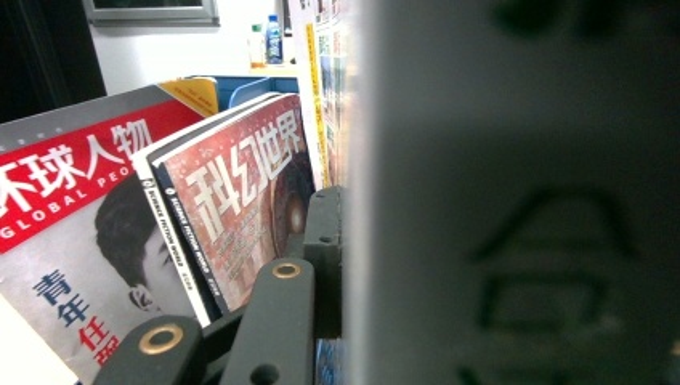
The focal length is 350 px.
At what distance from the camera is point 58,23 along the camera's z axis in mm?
1292

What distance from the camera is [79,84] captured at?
4.529 feet

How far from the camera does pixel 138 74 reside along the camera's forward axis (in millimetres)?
1541

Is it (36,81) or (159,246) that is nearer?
(159,246)

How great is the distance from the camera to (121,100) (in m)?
0.26

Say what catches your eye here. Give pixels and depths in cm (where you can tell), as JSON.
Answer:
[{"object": "catalogue", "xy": [515, 210]}, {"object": "Global People magazine", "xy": [71, 183], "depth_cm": 23.3}, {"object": "science-fiction magazine", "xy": [242, 193], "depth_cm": 23.3}]

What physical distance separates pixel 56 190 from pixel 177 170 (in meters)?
0.11

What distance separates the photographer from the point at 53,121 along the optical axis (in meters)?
0.22

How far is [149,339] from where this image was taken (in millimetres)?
64

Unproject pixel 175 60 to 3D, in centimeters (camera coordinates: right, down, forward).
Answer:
(-70.0, -57.5, 149.2)

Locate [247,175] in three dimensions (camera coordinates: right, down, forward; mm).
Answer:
(-62, -12, 240)

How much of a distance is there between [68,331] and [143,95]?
0.575 feet

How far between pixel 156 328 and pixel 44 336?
0.657ft

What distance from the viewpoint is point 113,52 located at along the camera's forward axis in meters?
1.51

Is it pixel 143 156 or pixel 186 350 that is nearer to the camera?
pixel 186 350

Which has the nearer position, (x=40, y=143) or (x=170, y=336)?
(x=170, y=336)

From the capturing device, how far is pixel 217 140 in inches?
8.34

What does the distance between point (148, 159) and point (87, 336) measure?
5.49 inches
